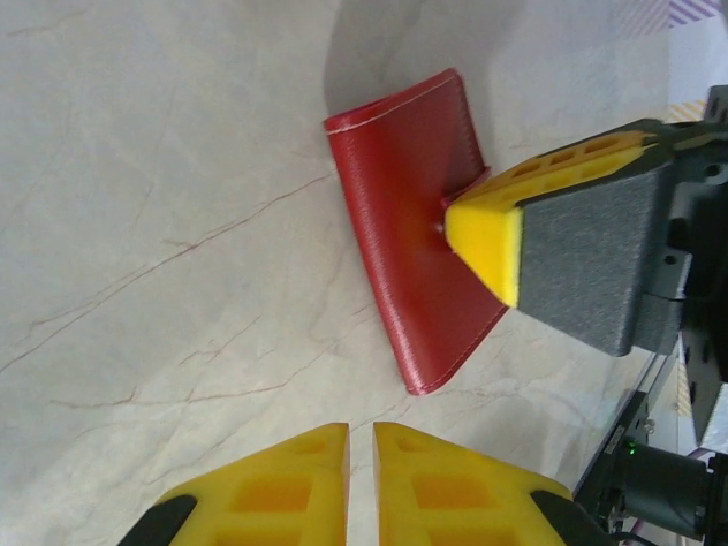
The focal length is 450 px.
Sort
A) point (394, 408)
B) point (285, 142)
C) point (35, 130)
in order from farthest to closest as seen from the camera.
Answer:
point (394, 408)
point (285, 142)
point (35, 130)

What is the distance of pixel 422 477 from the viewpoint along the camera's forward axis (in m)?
0.068

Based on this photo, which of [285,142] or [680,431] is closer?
[285,142]

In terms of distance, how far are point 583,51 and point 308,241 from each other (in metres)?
0.274

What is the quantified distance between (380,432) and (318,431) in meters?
0.012

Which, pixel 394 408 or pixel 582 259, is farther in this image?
pixel 394 408

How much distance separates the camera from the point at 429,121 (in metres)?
0.162

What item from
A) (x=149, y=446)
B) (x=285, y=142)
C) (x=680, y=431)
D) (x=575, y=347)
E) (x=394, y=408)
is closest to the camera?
(x=149, y=446)

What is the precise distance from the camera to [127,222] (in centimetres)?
10.3

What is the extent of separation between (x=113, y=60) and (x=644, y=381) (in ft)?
1.856

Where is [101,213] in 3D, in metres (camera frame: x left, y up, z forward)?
(0.058, 0.013, 0.099)

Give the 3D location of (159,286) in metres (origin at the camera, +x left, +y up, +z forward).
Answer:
(0.050, -0.003, 0.109)

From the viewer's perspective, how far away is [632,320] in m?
0.130

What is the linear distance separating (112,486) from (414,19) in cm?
18.1

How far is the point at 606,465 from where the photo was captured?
0.378 metres

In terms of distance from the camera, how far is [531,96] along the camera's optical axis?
253 millimetres

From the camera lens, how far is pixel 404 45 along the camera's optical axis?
0.560 ft

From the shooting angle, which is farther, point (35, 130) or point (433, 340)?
point (433, 340)

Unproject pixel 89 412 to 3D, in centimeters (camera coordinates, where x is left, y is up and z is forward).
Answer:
(6.1, -3.1, 9.9)

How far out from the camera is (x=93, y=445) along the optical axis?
10.0cm

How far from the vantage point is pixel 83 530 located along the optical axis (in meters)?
0.100

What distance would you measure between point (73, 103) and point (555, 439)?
0.327 metres

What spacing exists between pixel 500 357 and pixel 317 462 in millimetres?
189
